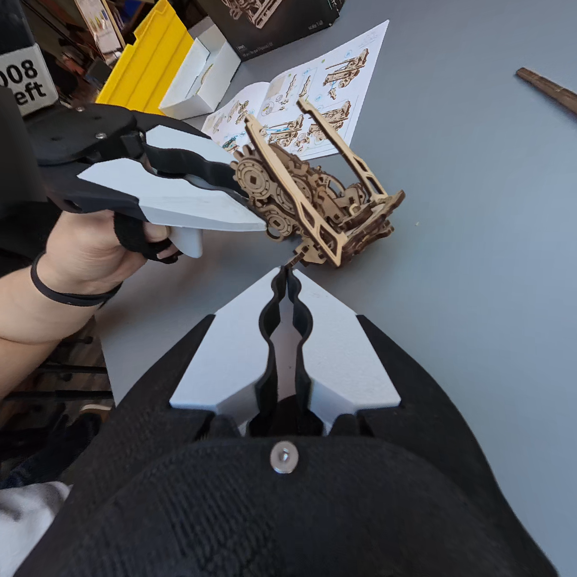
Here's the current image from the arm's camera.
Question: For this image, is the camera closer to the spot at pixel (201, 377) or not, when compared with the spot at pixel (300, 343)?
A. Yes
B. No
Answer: A

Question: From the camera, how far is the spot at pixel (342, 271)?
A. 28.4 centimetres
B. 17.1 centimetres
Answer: B

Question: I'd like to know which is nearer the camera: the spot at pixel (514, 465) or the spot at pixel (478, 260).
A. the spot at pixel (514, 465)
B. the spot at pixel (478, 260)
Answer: A

